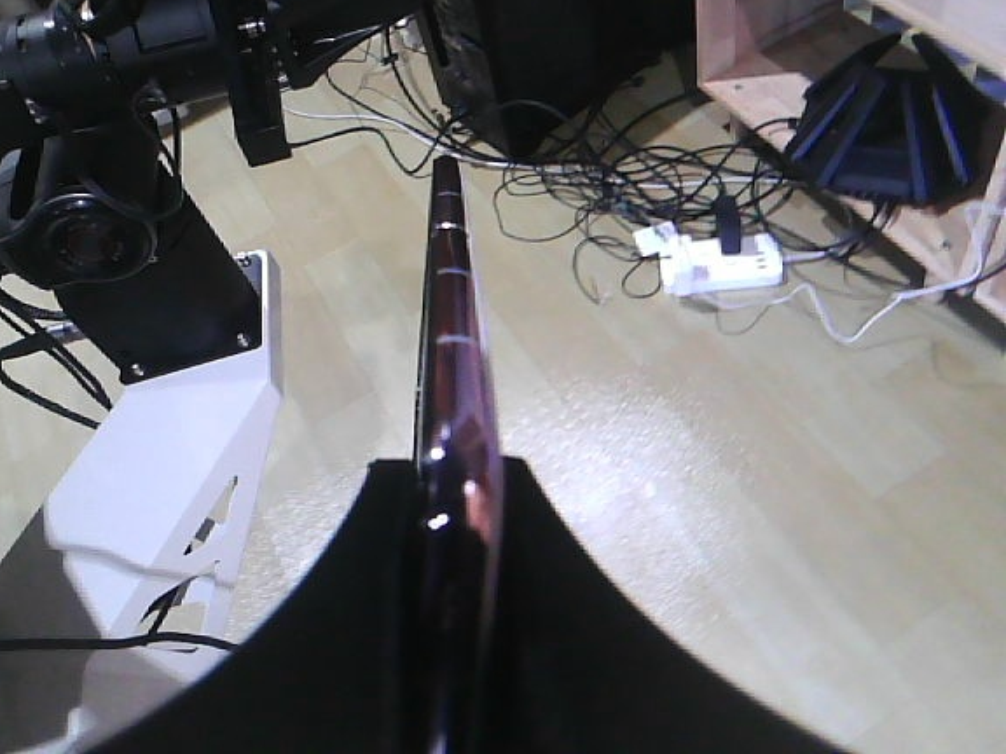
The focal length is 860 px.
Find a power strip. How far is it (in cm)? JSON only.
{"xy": [727, 262], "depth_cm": 139.7}
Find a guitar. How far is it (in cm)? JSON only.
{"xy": [451, 302], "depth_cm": 13.8}
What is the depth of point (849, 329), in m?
1.308
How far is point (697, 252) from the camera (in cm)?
142.4
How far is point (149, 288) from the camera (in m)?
0.456
